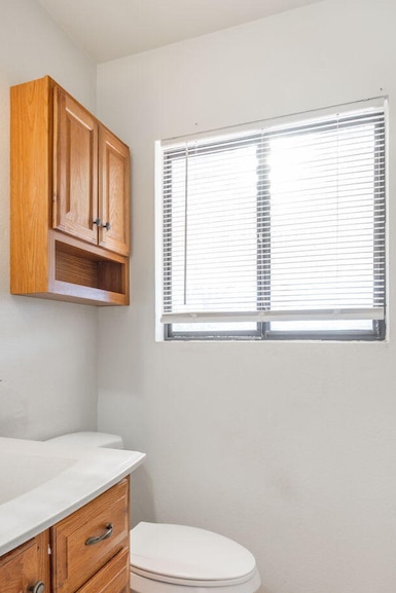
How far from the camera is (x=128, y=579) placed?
1.17 meters

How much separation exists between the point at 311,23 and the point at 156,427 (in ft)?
5.93

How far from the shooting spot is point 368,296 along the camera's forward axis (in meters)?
1.85

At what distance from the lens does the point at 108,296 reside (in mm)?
1912

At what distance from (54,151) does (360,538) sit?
182cm

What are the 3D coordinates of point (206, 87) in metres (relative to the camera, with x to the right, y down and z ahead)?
(0.02, -0.91, 2.13)

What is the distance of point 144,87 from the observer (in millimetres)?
2222

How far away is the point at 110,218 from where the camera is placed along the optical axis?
1940 mm

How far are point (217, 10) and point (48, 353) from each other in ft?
5.14

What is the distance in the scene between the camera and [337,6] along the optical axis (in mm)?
1981

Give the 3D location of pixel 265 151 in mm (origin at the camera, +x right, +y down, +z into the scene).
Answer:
(278, -606, 2053)

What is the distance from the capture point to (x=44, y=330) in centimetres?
176

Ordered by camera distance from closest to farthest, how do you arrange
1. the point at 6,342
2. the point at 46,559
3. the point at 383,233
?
the point at 46,559 → the point at 6,342 → the point at 383,233

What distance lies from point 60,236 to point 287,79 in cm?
117

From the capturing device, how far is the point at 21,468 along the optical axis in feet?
3.74

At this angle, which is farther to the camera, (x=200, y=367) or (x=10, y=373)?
(x=200, y=367)

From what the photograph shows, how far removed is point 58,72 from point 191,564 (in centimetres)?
200

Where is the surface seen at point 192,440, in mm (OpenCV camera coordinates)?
(-26, 649, 1964)

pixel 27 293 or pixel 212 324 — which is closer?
pixel 27 293

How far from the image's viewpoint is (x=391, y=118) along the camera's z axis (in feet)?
6.13

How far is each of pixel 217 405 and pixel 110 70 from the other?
1.69m

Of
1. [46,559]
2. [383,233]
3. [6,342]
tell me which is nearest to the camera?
[46,559]
